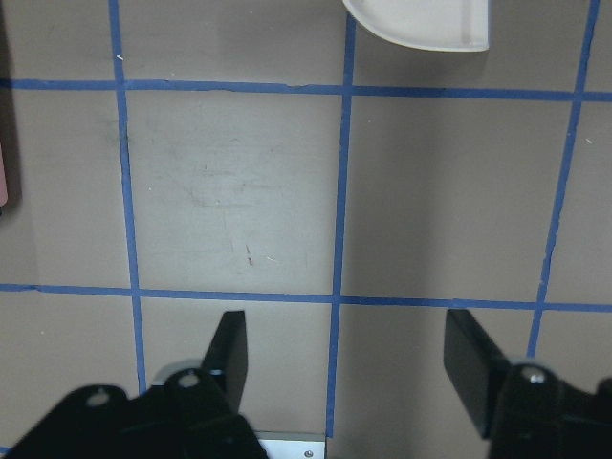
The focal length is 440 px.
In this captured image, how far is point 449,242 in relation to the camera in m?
0.491

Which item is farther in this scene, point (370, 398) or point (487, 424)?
point (370, 398)

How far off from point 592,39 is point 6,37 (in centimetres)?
60.6

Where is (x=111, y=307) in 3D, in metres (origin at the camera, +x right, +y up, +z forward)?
(-0.231, -0.092, 0.514)

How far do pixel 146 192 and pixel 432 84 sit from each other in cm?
32.8

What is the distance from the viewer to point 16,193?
489mm

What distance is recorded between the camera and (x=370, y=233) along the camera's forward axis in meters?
0.491

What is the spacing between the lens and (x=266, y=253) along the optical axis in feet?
1.633

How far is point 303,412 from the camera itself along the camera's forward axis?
0.534 metres

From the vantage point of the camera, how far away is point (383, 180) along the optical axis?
47.9cm

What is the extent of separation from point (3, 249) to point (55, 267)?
62mm

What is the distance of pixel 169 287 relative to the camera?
50.7cm

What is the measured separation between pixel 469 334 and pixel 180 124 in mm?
416

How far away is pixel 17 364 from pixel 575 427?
1.999 ft

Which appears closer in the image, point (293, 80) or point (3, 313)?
point (293, 80)

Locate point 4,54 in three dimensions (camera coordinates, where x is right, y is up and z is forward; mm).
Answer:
(-319, 182, 459)

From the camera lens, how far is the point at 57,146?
47.9 cm

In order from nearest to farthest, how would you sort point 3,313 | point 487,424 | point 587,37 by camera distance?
point 487,424 → point 587,37 → point 3,313

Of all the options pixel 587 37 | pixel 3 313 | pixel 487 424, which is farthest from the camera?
pixel 3 313

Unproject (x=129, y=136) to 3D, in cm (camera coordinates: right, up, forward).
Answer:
(-19.4, 9.9, 47.5)

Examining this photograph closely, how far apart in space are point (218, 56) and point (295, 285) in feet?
0.849

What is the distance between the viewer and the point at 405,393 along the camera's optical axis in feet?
1.722
